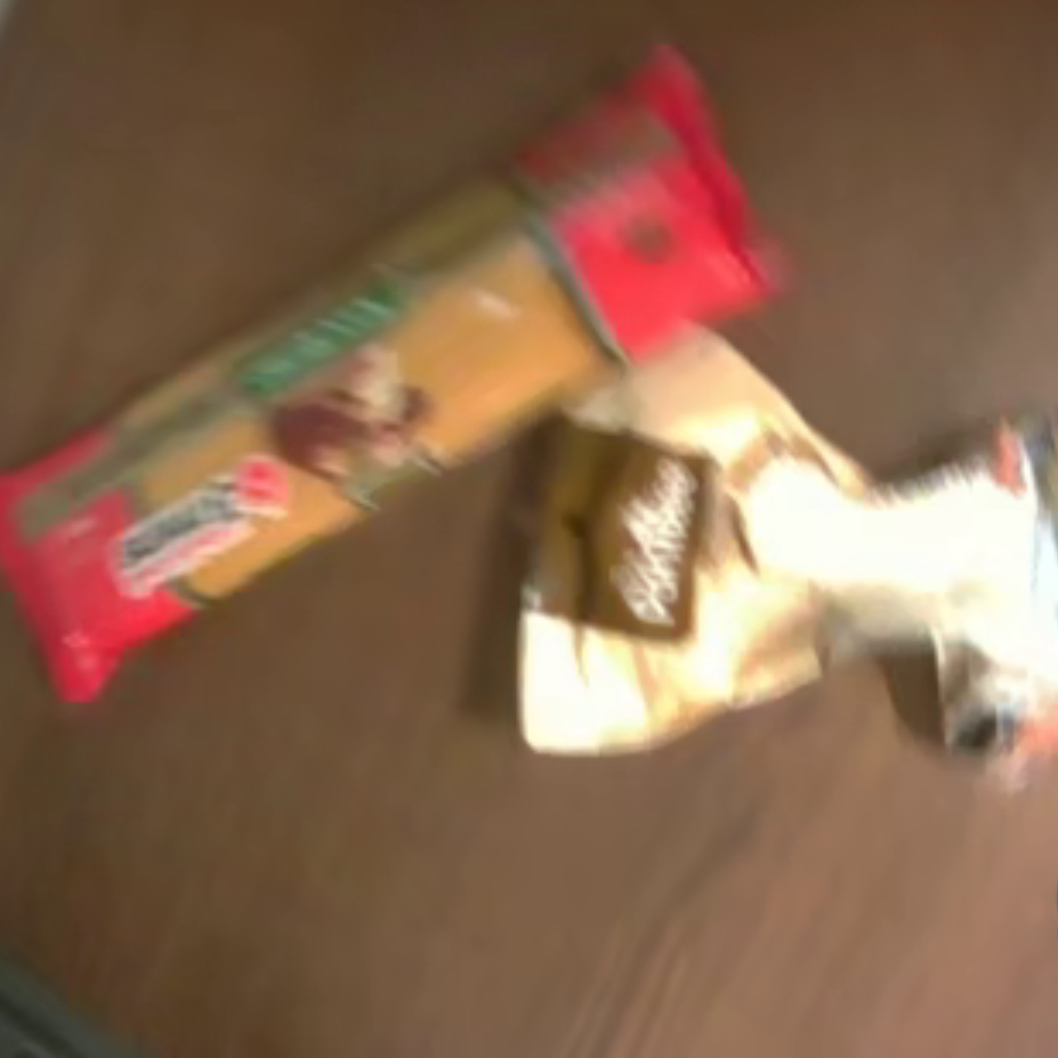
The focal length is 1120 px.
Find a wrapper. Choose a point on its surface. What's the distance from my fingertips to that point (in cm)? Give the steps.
Where the fingertips would meet: pixel (494, 847), depth ≈ 9.5 cm
Wrapper: pixel (570, 258), depth ≈ 37.8 cm
Forward = object depth - fingertip depth = 37.8 - 9.5 = 28.3 cm
Right of the fingertips ≈ 2.5 cm
Down from the fingertips ≈ -9.6 cm
Distance = √(forward² + right² + down²) = √(28.3² + 2.5² + (-9.6)²) = 30.0 cm
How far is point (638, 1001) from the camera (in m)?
0.401
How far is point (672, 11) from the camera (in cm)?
40.7
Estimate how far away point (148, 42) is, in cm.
45.5
